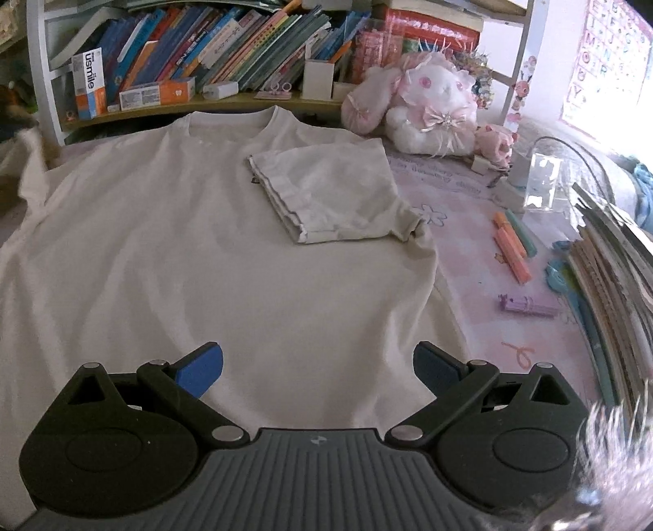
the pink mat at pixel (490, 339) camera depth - 8 inches
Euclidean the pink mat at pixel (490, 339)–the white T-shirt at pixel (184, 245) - 11 inches
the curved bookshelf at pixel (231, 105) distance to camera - 18 inches
